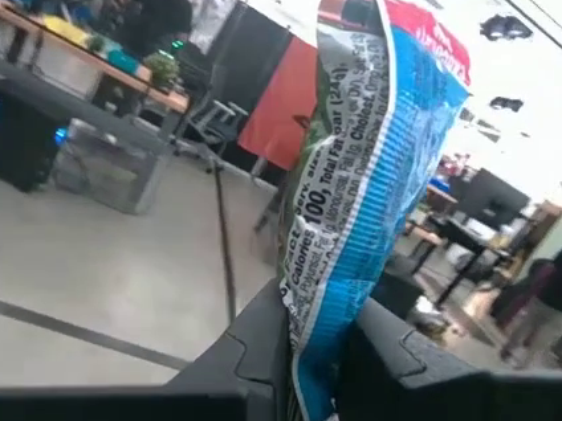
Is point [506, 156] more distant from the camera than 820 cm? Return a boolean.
False
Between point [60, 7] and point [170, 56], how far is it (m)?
Straight line: 0.735 m.
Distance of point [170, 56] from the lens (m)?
2.828 m from the camera.
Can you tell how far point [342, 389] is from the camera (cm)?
I'd estimate 8.3 cm.
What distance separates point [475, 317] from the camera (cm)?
It's about 474.0 cm away.
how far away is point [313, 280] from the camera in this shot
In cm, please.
Close to 7.8 cm.
